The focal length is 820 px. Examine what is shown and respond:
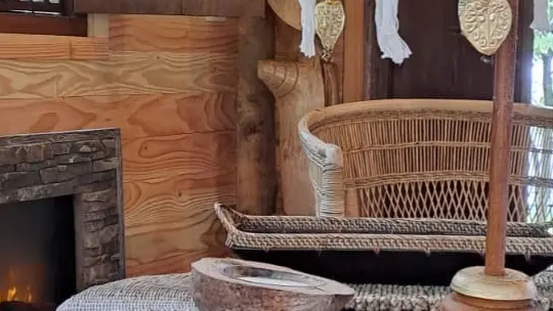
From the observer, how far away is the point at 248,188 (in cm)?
257

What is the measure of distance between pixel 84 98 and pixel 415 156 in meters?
0.94

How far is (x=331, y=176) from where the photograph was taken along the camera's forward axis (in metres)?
1.90

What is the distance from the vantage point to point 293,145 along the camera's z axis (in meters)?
2.52

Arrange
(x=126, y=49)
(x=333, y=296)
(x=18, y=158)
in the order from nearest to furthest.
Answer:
(x=333, y=296), (x=18, y=158), (x=126, y=49)

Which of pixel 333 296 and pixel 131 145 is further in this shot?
pixel 131 145

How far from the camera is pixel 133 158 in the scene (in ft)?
7.20

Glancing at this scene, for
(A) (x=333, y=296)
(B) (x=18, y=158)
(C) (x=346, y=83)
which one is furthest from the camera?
(C) (x=346, y=83)

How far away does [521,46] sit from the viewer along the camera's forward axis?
2.62 m

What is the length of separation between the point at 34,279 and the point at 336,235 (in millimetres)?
985

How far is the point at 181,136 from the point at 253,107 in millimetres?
309

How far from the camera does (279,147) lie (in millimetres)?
2553

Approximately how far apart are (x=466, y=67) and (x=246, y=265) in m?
1.76

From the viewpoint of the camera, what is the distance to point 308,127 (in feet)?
6.97

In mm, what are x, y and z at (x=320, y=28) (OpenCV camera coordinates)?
(57, -166, 1063)

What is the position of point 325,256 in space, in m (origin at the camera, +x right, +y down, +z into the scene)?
(0.07, 0.15, 1.21)

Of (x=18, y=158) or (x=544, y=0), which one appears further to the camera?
(x=18, y=158)

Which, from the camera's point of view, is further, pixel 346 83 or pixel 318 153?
pixel 346 83

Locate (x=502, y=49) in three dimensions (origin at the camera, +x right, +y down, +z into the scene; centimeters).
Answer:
(28, -13, 104)

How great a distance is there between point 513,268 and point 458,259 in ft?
0.25

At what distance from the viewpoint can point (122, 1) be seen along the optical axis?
6.67 feet

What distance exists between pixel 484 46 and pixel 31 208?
4.15 feet

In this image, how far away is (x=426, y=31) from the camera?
106 inches
